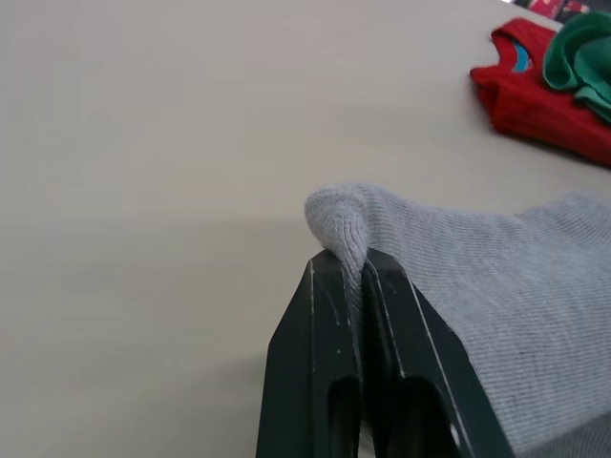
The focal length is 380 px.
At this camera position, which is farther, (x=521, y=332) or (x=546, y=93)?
(x=546, y=93)

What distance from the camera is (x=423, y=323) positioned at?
2.58 inches

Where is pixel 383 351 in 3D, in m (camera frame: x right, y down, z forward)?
(0.013, 0.021, 0.063)

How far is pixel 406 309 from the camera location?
0.068 metres

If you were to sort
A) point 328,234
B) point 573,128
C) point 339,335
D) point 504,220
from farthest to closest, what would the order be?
point 573,128 > point 504,220 > point 328,234 > point 339,335

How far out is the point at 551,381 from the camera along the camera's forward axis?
0.283 feet

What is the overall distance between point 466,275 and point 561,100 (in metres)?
0.294

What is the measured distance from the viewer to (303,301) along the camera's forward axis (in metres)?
0.069

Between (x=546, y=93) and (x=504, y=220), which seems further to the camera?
(x=546, y=93)

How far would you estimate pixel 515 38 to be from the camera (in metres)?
0.421

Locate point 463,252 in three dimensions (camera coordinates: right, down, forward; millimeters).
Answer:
(50, 8, 118)

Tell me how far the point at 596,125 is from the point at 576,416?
0.301 metres

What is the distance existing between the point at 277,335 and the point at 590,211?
6.35 inches

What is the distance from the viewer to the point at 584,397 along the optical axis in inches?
3.46

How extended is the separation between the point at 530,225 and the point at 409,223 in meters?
0.062

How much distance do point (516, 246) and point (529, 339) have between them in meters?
0.045

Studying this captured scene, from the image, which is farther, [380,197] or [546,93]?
[546,93]

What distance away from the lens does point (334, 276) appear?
0.073m

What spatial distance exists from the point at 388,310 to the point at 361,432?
0.084ft

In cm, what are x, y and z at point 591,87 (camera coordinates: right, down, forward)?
(25.4, -12.5, 32.8)

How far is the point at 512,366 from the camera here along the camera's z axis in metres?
0.086

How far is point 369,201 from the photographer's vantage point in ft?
0.336

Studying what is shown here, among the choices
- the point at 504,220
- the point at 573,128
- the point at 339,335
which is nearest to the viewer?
the point at 339,335
